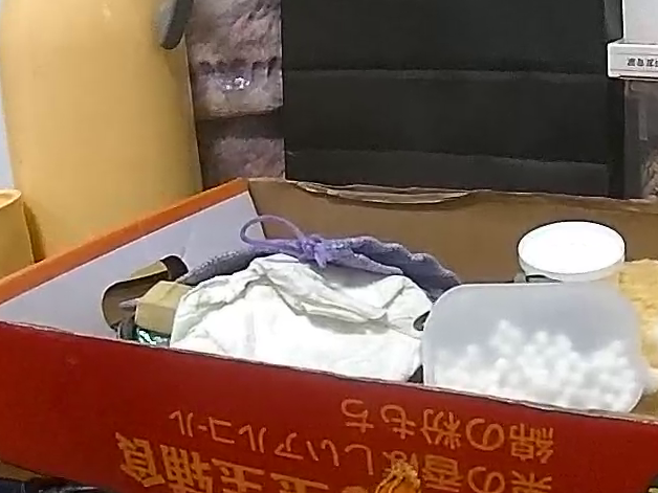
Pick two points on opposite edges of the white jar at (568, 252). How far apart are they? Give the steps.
Actual size ≈ 4.2 cm
Edges: (517, 252), (624, 252)
Size in the image = 624 − 517 = 107 px
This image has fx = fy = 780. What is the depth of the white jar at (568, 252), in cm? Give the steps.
Distance from the camera = focal length × actual size / size in the image = 780 × 4.2 / 107 = 30.6 cm
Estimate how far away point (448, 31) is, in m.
0.523
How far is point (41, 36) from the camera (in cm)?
45.8
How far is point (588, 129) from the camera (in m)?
0.504
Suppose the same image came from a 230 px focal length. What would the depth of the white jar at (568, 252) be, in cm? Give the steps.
Distance from the camera = focal length × actual size / size in the image = 230 × 4.2 / 107 = 9.0 cm
